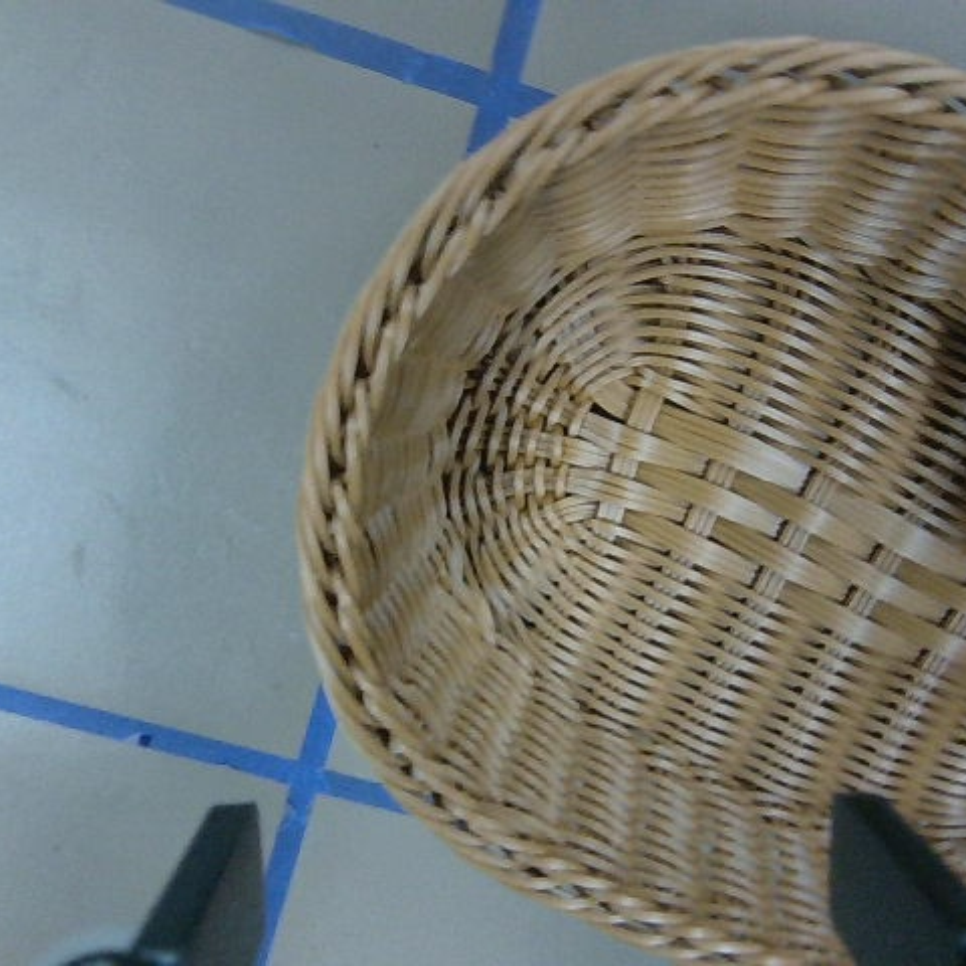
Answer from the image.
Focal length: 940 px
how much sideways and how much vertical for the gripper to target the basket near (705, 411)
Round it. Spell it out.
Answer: right by six centimetres, then up by six centimetres
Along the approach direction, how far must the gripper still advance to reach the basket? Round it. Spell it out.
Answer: fourteen centimetres
